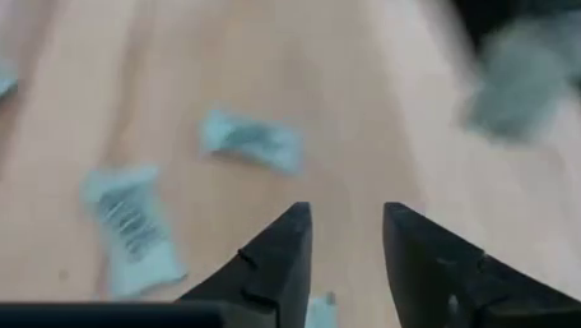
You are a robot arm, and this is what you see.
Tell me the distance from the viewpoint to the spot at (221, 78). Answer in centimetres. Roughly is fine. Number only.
25
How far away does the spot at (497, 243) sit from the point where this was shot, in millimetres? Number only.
279
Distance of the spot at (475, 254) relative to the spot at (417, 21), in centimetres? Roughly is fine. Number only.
38
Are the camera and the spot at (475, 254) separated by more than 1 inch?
Yes
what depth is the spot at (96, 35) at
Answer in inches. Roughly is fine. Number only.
9
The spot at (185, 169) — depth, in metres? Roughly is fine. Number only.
0.21
